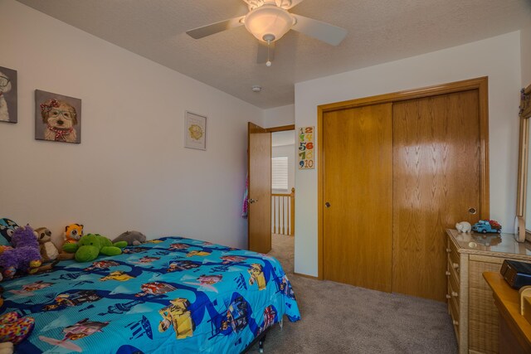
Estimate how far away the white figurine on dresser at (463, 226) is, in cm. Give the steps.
Edges: (455, 226), (471, 226)
Actual span: about 13.8 cm
Span in pixels = 471 - 455 = 16 px
Focal length: about 250 px
Depth = focal length * actual span / span in pixels = 250 * 13.8 / 16 = 215.6 cm
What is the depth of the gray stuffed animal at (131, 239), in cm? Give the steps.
Edges: (112, 240), (146, 238)
Actual span: about 30.8 cm
Span in pixels = sqrt((146 - 112)^2 + (240 - 238)^2) = 34 px
Depth = focal length * actual span / span in pixels = 250 * 30.8 / 34 = 226.5 cm
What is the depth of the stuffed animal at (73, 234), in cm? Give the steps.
Edges: (64, 232), (83, 232)
Actual span: about 14.6 cm
Span in pixels = 83 - 64 = 19 px
Depth = focal length * actual span / span in pixels = 250 * 14.6 / 19 = 192.1 cm
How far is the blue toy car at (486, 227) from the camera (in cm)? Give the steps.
Edges: (472, 226), (501, 226)
Actual span: about 23.8 cm
Span in pixels = 501 - 472 = 29 px
Depth = focal length * actual span / span in pixels = 250 * 23.8 / 29 = 205.2 cm
